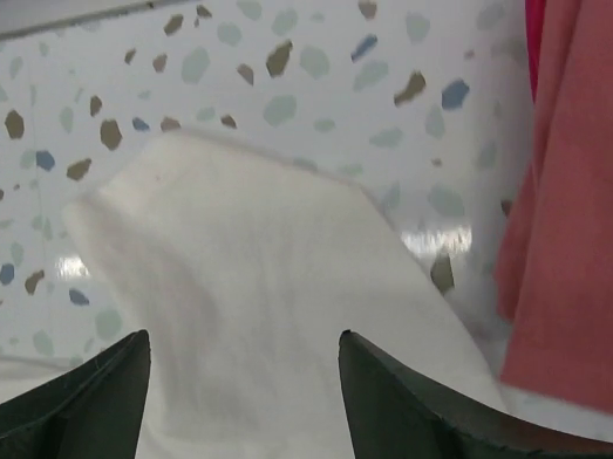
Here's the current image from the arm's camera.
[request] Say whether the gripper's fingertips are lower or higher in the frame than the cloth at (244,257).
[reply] The gripper's fingertips are lower in the frame.
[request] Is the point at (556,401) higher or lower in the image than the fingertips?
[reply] The point at (556,401) is lower in the image.
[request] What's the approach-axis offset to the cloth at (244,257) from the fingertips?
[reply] Close to 10.5 cm.
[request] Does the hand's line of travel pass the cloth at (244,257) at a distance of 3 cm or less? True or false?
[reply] false
